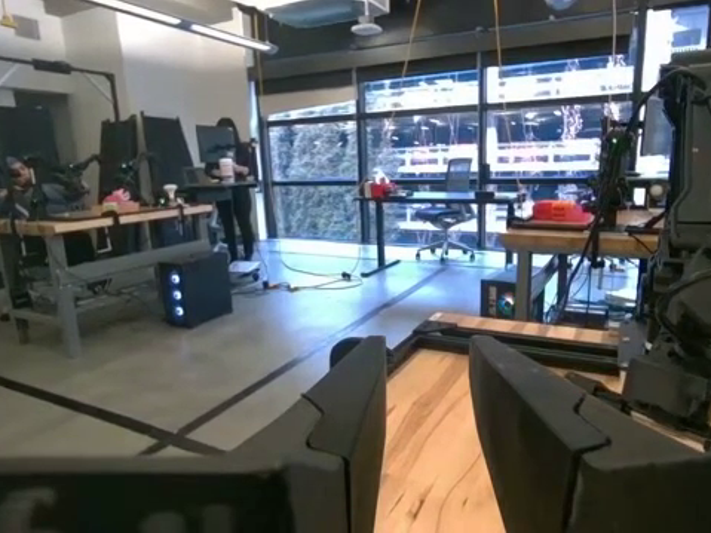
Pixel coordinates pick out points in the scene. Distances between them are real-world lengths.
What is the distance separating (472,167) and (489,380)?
479.8 centimetres

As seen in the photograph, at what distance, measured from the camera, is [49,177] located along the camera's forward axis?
3.40 meters

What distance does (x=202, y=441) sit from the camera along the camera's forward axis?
2.15m

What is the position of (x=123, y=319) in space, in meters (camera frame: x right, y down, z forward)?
(-1.837, 0.427, 3.944)

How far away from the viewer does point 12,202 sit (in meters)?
3.26

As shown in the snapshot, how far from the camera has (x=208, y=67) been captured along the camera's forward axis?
5.25 m

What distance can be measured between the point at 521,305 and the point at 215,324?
2.48 m

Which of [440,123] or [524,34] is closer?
[524,34]

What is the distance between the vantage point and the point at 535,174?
4394 millimetres

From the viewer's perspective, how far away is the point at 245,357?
3.06 m

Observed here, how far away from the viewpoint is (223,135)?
482.5 centimetres

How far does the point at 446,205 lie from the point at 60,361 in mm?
3490

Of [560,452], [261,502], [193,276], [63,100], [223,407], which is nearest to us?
[261,502]

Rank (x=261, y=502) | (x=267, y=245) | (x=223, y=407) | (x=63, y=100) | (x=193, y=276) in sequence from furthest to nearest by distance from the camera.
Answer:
(x=267, y=245) → (x=63, y=100) → (x=193, y=276) → (x=223, y=407) → (x=261, y=502)

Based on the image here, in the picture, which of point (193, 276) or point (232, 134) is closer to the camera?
point (193, 276)

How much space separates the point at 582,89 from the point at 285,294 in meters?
3.22

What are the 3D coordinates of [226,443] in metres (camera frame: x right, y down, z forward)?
(-0.560, 0.772, 2.128)

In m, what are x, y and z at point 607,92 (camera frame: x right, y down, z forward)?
(2.199, -1.515, 4.029)

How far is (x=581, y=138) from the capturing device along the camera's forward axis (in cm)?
417.7

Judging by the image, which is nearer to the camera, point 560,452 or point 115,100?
point 560,452

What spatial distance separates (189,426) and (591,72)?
4.16m

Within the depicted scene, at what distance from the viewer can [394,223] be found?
5259 millimetres

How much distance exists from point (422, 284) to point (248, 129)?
283.3cm
